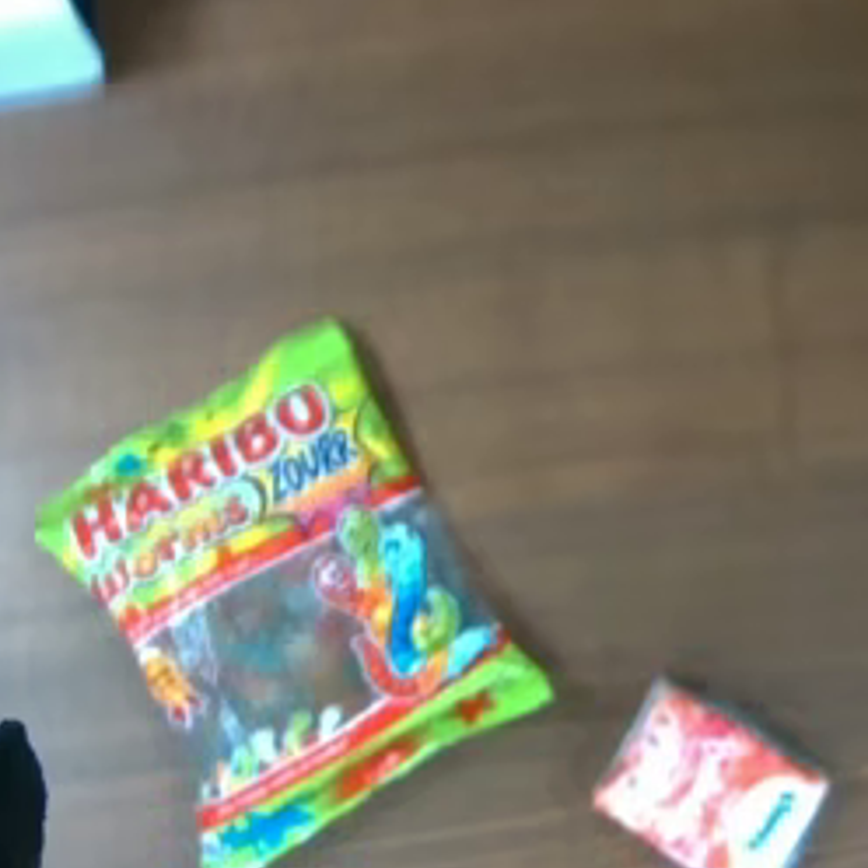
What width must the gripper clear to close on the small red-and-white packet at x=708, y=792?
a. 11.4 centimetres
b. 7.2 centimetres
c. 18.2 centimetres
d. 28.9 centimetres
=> b
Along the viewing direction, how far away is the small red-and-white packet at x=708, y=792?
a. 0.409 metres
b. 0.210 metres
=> a
